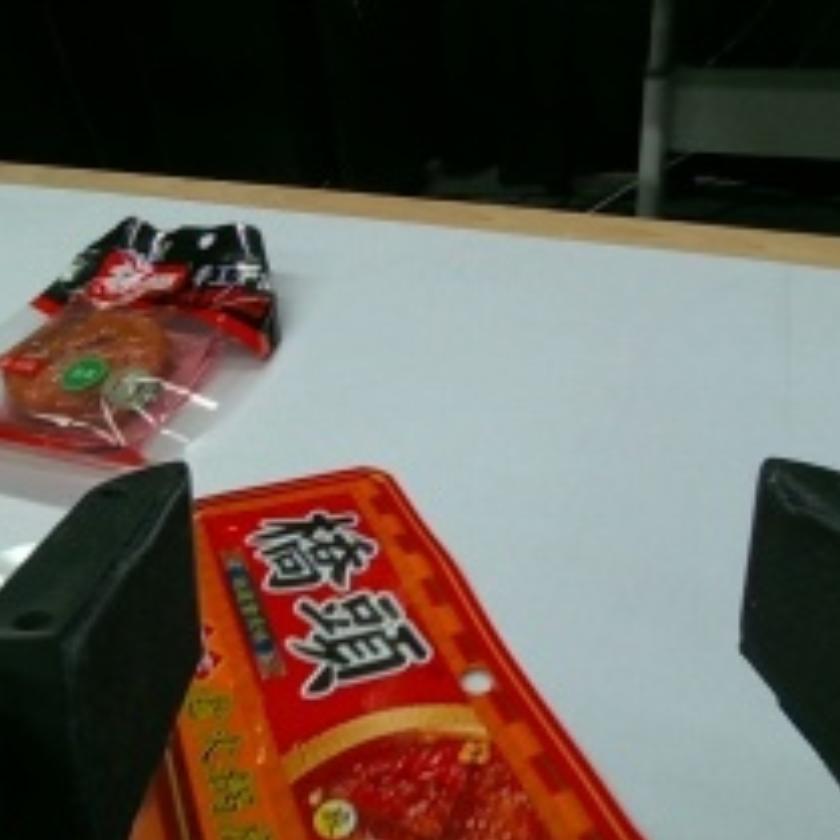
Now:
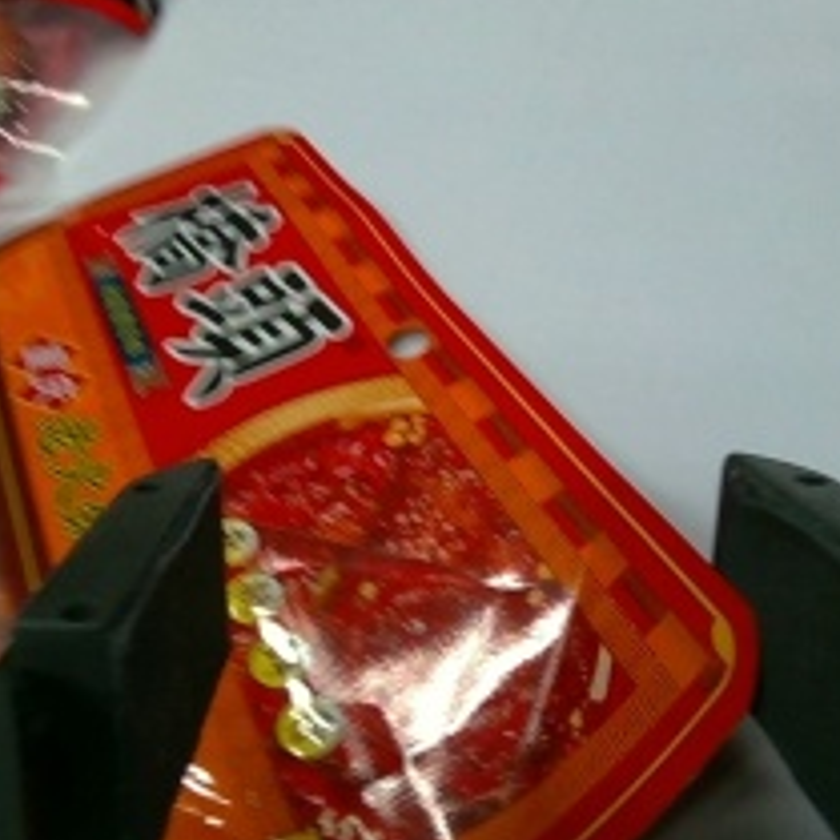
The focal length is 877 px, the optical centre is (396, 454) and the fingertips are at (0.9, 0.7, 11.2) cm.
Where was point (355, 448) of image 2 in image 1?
[436, 758]
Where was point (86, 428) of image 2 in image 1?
[222, 699]
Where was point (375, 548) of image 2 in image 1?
out of view
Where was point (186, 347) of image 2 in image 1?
[302, 646]
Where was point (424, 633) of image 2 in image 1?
out of view
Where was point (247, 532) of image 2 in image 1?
[349, 812]
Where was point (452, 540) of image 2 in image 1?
out of view
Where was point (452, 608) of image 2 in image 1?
out of view
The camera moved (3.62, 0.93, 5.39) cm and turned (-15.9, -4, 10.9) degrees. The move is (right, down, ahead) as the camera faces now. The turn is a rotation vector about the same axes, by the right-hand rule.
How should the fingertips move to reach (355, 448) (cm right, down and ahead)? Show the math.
In image 1: (436, 758)
Lens distortion: small
Corrected for the turn = (436, 758) rotated by (15.9, 4, -10.9) degrees = (526, 488)
Disparity in x = 526 - 355 = 171 px
Pixels from centre = 526 - 396 = 130 px
Depth = (focal length * move right - pixels from centre * move ahead) / disparity = (877 * 3.62 - 130 * 5.39) / 171 = (3174.74 - 700.7) / 171 = 2474.04 / 171 = 14.5 cm
Right of the camera = (x - centre x) * depth / focal length = (355 - 396) * 14.5 / 877 = -0.7 cm
Down from the camera = (y - centre y) * depth / focal length = (448 - 454) * 14.5 / 877 = -0.1 cm
Offset = (right, down, depth) - fingertips = (-0.7, -0.1, 14.5) - (0.9, 0.7, 11.2) = (-1.6, -0.8, 3.3) cm
Between the fingers? no
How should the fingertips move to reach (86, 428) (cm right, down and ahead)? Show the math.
In image 1: (222, 699)
Lens distortion: small
Corrected for the turn = (222, 699) rotated by (15.9, 4, -10.9) degrees = (315, 471)
Disparity in x = 315 - 86 = 229 px
Pixels from centre = 315 - 396 = -81 px
Depth = (focal length * move right - pixels from centre * move ahead) / disparity = (877 * 3.62 - (-81) * 5.39) / 229 = (3174.74 - (-436.59)) / 229 = 3611.33 / 229 = 15.8 cm
Right of the camera = (x - centre x) * depth / focal length = (86 - 396) * 15.8 / 877 = -5.6 cm
Down from the camera = (y - centre y) * depth / focal length = (428 - 454) * 15.8 / 877 = -0.5 cm
Offset = (right, down, depth) - fingertips = (-5.6, -0.5, 15.8) - (0.9, 0.7, 11.2) = (-6.5, -1.2, 4.6) cm
Between the fingers? no
